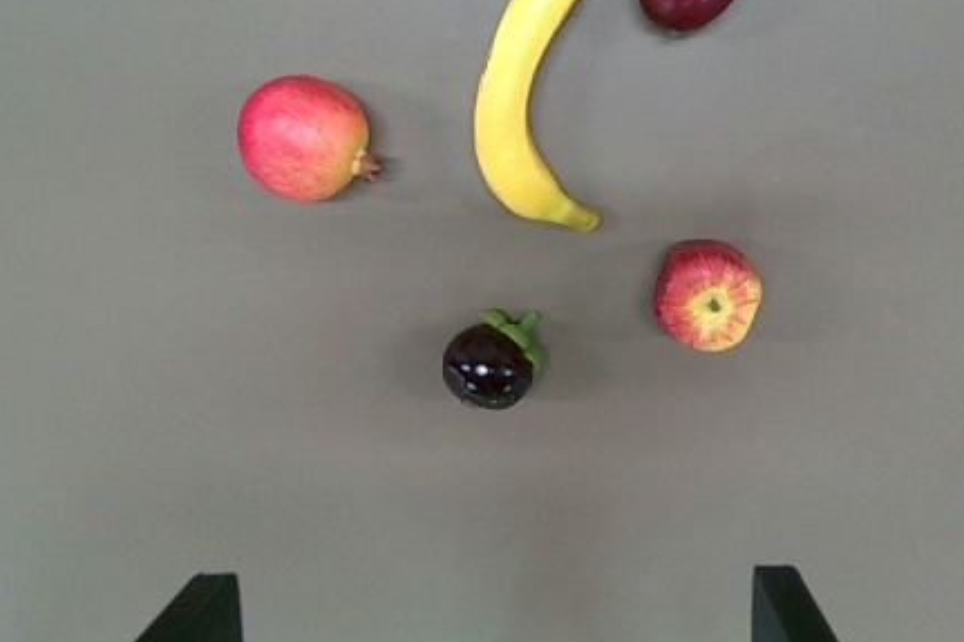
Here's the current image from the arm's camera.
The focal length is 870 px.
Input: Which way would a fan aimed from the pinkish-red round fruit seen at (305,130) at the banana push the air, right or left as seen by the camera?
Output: right
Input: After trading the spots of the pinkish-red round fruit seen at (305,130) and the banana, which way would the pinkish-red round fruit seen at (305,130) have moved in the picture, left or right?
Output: right
